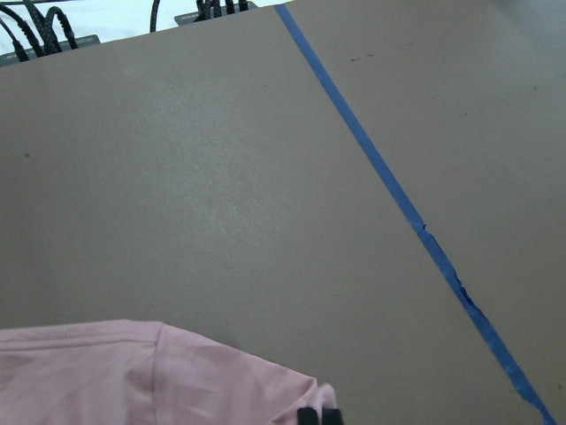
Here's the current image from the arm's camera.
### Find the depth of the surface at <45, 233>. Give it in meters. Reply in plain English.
The surface at <45, 233> appears at a camera distance of 0.239 meters.

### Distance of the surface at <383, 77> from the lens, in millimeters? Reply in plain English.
The z-distance from the camera to the surface at <383, 77> is 332 millimeters.

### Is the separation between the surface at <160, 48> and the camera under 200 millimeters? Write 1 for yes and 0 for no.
0

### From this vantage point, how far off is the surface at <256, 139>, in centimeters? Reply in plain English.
The surface at <256, 139> is at a depth of 28.8 centimeters.

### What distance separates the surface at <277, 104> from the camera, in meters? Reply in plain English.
From the lens, the surface at <277, 104> is about 0.305 meters away.

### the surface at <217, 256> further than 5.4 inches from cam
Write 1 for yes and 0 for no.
1

